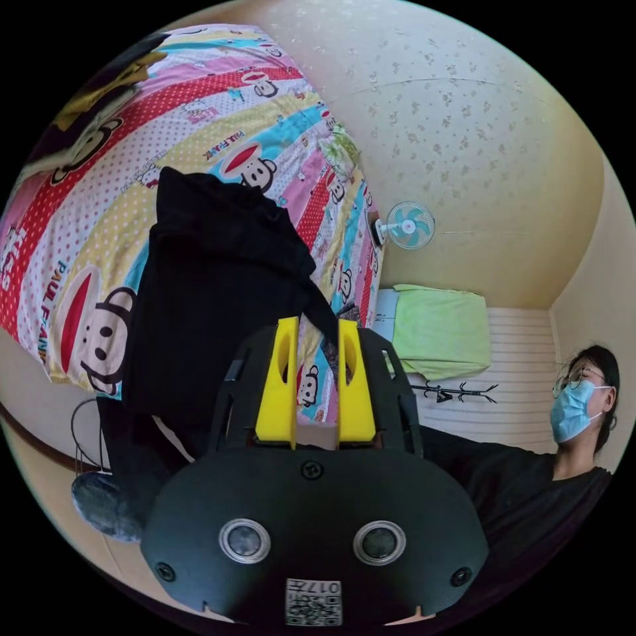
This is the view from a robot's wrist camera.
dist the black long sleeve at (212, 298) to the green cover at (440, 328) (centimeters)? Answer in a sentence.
Taking depth into account, the black long sleeve at (212, 298) and the green cover at (440, 328) are 210.3 centimetres apart.
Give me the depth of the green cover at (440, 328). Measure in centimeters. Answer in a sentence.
Judging by eye, the green cover at (440, 328) is 178.6 centimetres from the camera.
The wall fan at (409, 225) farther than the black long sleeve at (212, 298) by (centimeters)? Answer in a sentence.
The wall fan at (409, 225) is more remote from the camera than the black long sleeve at (212, 298) by 76.1 centimetres.
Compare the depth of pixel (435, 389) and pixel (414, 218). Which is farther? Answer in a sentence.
Of the pair pixel (435, 389) and pixel (414, 218), the one farther out is pixel (435, 389).
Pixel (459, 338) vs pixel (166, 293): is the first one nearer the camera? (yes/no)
No
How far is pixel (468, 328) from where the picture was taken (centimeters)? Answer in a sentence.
The image puts pixel (468, 328) at a depth of 168.5 centimetres.
